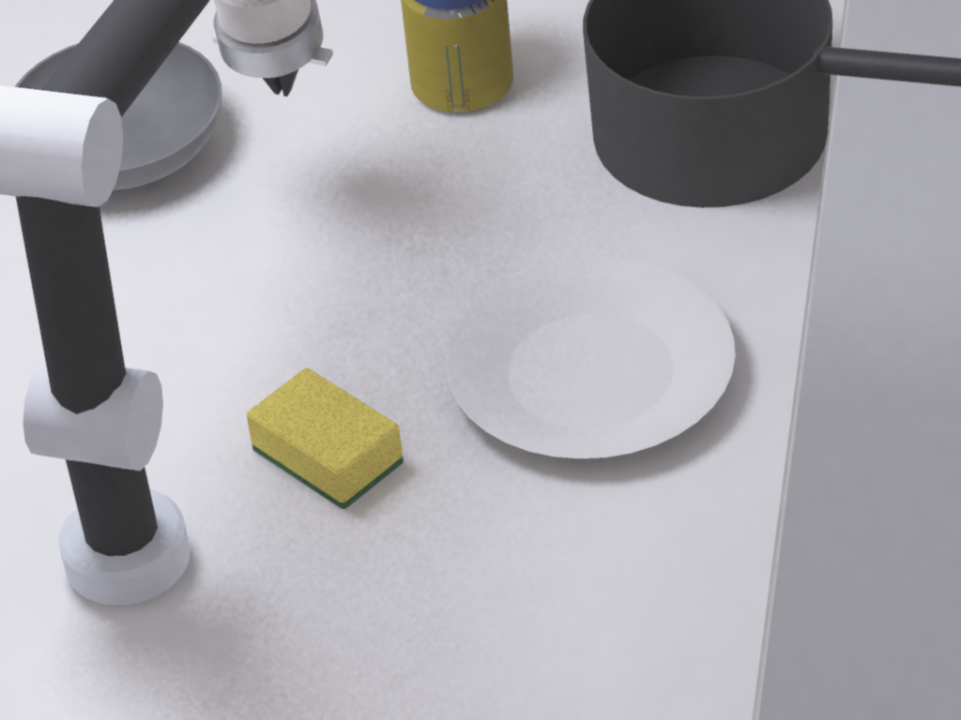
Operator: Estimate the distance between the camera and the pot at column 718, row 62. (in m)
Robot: 2.52 meters
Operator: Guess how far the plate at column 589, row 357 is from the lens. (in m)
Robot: 2.27 meters
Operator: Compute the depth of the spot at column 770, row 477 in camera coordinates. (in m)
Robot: 2.17 meters
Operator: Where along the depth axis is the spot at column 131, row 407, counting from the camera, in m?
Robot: 2.02 meters
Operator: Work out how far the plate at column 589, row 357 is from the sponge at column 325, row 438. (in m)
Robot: 0.23 meters
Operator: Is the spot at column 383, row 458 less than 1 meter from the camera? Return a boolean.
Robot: False
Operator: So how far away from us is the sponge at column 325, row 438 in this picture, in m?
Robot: 2.18 meters
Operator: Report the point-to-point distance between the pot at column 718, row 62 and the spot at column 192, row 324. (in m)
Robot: 0.52 meters
